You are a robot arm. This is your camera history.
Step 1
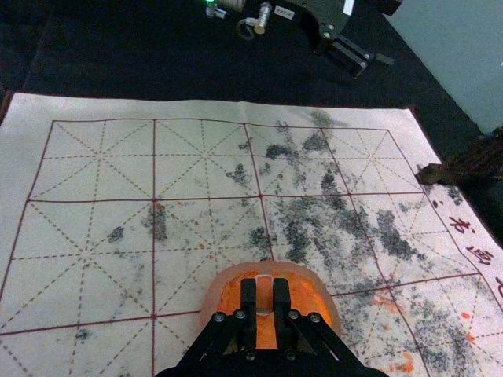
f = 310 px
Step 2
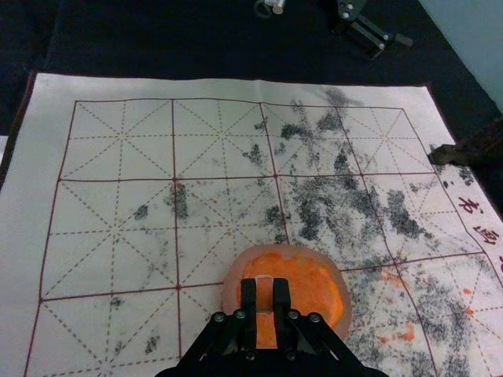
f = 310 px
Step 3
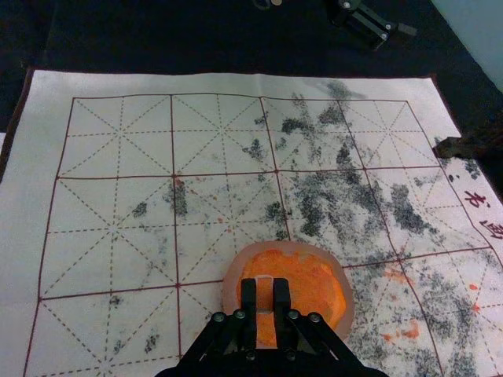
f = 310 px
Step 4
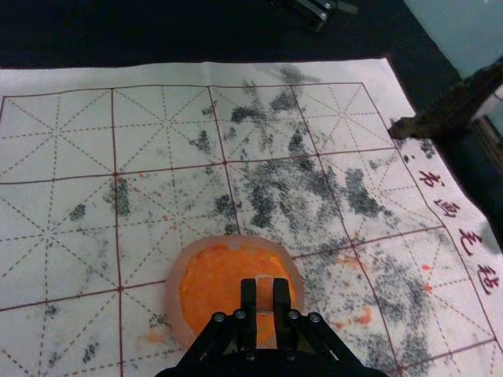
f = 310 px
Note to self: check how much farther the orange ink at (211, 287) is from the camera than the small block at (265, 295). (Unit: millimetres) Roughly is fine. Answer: 65 millimetres
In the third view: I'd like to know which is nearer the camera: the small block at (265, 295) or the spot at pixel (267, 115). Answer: The small block at (265, 295)
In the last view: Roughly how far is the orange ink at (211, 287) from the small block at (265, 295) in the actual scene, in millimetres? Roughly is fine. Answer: 77 millimetres
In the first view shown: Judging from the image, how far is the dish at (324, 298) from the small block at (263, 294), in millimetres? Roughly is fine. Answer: 102 millimetres
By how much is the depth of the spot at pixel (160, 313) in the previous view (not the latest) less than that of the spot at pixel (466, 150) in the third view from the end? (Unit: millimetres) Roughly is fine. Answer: 118 millimetres
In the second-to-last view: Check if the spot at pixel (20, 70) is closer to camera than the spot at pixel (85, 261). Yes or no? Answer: No
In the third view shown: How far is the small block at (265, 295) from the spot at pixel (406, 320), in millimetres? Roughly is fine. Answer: 167 millimetres
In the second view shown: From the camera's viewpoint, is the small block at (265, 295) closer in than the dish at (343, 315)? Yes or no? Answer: Yes
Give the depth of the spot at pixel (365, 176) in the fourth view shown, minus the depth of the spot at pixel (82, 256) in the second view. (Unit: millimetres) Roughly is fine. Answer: 79 millimetres
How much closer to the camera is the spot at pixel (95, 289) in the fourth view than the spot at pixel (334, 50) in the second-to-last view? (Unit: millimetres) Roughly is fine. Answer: 195 millimetres
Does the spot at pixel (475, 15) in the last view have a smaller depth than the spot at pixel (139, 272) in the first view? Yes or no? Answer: No
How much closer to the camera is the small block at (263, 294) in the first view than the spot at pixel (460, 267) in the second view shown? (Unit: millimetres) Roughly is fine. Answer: 141 millimetres
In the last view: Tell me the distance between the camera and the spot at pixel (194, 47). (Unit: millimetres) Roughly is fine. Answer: 366 millimetres
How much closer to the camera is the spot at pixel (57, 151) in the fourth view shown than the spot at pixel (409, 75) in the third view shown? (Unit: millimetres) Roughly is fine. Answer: 150 millimetres
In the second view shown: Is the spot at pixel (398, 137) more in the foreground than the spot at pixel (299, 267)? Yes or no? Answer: No
